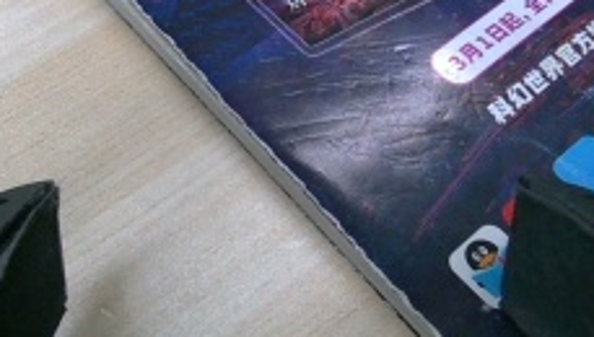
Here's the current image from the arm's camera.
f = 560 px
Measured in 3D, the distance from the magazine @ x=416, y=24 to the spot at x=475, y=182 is 41 millimetres.
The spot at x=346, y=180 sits 117 millimetres from the camera.
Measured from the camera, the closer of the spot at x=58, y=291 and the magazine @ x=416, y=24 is the spot at x=58, y=291.
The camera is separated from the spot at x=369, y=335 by 110 millimetres.
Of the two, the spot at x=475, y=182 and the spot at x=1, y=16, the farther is the spot at x=1, y=16.
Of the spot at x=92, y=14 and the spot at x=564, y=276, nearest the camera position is the spot at x=564, y=276.
